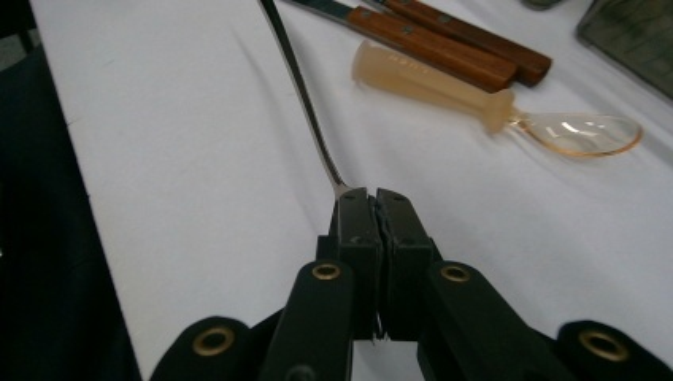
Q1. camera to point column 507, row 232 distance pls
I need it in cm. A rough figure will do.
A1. 14 centimeters

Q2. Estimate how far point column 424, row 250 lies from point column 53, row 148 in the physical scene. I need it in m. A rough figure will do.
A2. 0.27 meters

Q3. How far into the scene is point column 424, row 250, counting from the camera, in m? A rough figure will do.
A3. 0.08 meters

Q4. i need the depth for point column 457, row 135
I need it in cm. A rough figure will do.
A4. 16 centimeters

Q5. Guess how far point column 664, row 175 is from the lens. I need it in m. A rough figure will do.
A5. 0.15 meters

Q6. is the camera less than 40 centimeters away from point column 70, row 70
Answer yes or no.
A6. yes

